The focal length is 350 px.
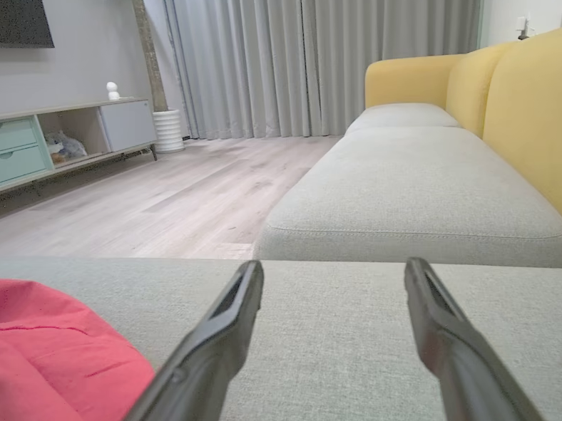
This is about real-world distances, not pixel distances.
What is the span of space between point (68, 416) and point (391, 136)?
1209 millimetres

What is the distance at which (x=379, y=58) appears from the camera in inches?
129.38

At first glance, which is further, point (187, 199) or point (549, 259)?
point (187, 199)

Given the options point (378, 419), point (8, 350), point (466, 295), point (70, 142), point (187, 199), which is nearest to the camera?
point (378, 419)

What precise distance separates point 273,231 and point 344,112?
3141 mm

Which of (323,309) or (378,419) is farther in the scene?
(323,309)

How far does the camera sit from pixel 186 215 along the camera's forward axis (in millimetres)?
1760

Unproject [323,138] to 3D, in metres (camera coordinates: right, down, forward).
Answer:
(0.421, -0.700, 3.491)

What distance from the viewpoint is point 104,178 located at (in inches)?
105.08

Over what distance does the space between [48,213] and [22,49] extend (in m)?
1.19

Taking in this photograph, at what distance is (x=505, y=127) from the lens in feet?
3.41

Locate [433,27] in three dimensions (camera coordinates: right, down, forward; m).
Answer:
(1.337, -1.615, 3.065)

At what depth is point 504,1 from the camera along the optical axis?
216.4 cm

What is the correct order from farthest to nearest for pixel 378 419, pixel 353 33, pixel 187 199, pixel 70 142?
pixel 353 33 > pixel 70 142 > pixel 187 199 > pixel 378 419

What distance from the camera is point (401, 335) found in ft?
0.84

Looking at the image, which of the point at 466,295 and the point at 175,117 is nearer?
the point at 466,295

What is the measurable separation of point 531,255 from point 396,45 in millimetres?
3204

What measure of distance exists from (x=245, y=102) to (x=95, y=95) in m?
1.38

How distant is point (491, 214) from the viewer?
547 millimetres

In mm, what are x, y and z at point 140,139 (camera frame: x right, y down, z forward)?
(-1069, -540, 2928)

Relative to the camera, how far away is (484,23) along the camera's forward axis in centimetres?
269.7

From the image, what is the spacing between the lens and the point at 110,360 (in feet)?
0.73
